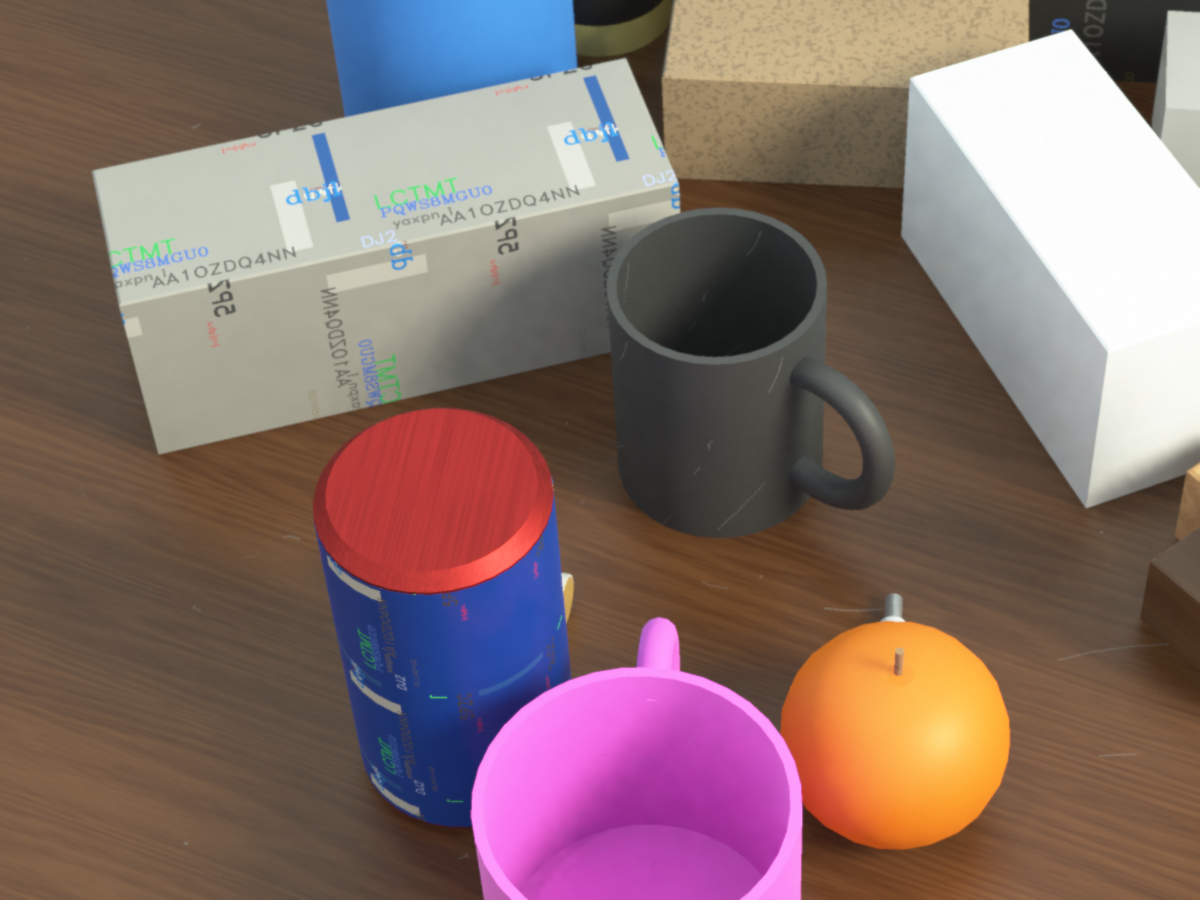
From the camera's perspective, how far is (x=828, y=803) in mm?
743

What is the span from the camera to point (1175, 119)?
905 mm

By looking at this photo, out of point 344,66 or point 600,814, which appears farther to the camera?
point 344,66

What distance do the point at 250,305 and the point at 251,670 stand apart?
11.9 centimetres

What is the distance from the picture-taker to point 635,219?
86.5cm

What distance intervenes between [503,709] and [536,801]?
0.094ft

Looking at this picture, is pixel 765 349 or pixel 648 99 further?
pixel 648 99

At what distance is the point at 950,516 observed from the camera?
2.803ft

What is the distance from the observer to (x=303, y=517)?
2.846 feet

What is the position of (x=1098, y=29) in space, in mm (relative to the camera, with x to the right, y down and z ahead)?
(185, -156, 972)

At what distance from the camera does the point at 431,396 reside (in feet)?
2.95

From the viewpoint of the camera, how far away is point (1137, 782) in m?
0.78

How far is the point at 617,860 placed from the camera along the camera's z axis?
2.524ft

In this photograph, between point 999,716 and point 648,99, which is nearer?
point 999,716

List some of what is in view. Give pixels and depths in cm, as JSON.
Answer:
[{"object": "mug", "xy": [738, 410], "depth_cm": 80.7}]

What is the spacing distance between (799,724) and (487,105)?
0.26 meters

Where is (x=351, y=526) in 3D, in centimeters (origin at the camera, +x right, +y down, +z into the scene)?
(-6.7, 2.1, 70.5)

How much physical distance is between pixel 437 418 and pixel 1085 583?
0.760 ft
